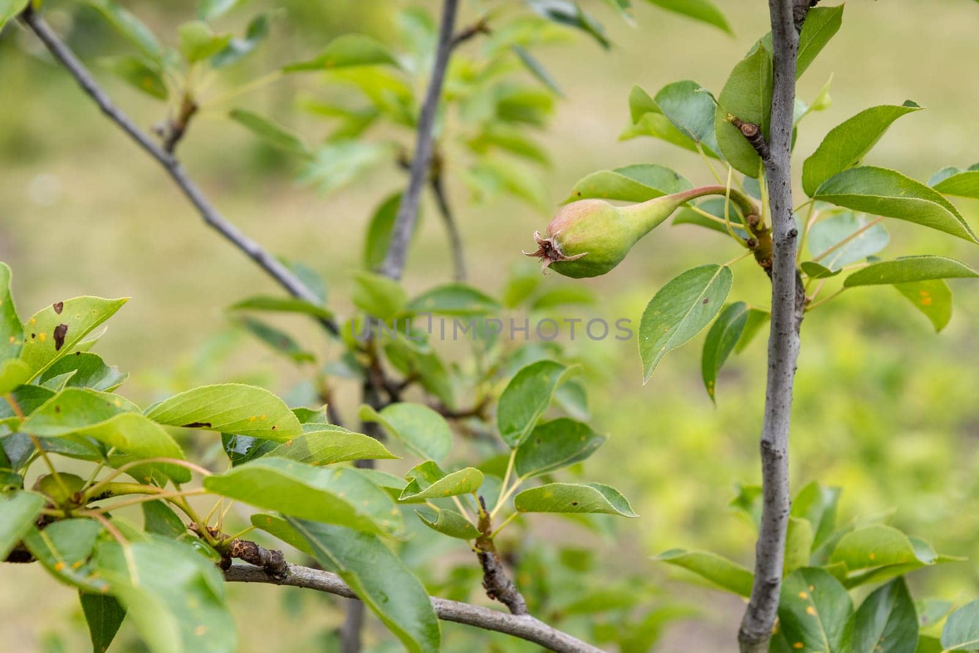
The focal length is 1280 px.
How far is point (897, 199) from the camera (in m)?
0.380
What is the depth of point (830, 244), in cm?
50.1
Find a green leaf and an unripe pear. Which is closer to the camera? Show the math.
Green leaf: pixel (309, 494), depth ≈ 32.5 cm
Unripe pear: pixel (610, 231), depth ≈ 38.5 cm
Comparison: 32.5 < 38.5
Answer: green leaf
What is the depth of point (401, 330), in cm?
63.5
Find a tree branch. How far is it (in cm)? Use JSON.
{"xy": [167, 164], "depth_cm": 64.6}
